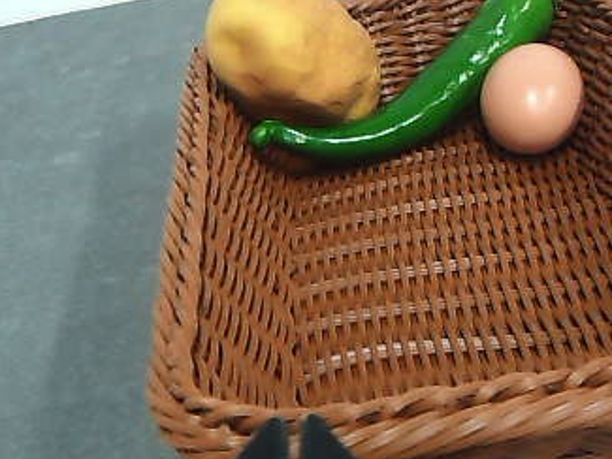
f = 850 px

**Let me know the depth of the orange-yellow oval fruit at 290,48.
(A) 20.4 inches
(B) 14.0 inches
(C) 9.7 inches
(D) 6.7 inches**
(B) 14.0 inches

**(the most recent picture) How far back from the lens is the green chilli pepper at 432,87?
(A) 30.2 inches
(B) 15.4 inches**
(B) 15.4 inches

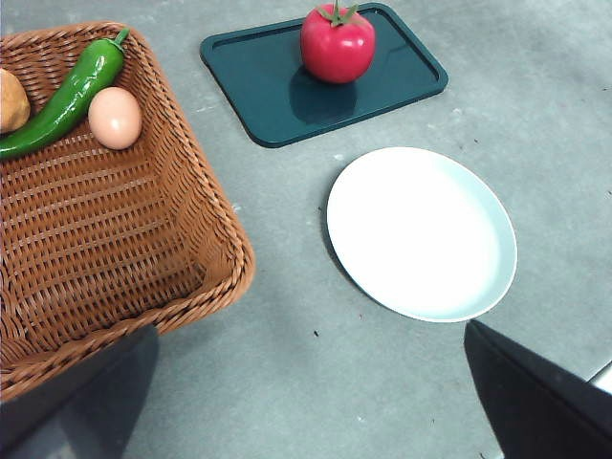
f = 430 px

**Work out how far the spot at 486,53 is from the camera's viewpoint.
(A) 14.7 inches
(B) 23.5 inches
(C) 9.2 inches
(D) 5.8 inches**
(B) 23.5 inches

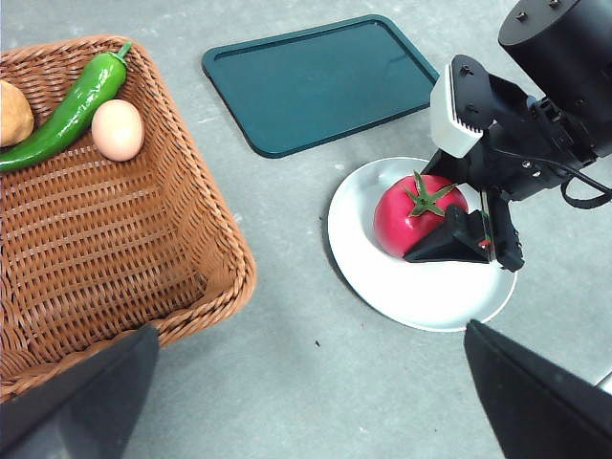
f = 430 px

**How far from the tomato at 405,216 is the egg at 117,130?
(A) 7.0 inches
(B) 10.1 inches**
(B) 10.1 inches

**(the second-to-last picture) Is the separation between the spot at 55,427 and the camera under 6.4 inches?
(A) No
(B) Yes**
(B) Yes

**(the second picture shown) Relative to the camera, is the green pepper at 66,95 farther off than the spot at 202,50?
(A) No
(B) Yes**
(A) No

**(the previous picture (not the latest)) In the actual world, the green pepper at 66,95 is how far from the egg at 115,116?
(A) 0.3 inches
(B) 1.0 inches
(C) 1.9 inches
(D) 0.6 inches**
(C) 1.9 inches

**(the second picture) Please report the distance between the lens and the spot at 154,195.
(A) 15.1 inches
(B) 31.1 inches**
(A) 15.1 inches

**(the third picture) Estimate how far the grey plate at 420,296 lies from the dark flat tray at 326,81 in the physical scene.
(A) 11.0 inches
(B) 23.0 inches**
(A) 11.0 inches

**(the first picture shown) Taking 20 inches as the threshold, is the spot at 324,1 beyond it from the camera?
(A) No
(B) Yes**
(A) No

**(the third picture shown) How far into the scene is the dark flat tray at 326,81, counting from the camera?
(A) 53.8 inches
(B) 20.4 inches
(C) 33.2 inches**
(B) 20.4 inches

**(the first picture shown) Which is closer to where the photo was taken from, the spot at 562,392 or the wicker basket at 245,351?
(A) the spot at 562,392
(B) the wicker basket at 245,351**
(A) the spot at 562,392

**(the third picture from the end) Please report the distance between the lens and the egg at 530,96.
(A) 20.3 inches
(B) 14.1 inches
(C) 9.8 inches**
(B) 14.1 inches

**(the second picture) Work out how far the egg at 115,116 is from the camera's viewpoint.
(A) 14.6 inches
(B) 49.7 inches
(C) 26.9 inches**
(A) 14.6 inches

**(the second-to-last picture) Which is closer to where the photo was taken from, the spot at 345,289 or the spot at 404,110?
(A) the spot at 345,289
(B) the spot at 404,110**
(A) the spot at 345,289

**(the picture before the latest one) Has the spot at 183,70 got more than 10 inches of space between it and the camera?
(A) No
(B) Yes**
(B) Yes

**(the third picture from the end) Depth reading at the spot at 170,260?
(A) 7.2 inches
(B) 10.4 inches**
(B) 10.4 inches

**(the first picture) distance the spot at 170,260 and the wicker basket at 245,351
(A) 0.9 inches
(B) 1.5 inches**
(B) 1.5 inches

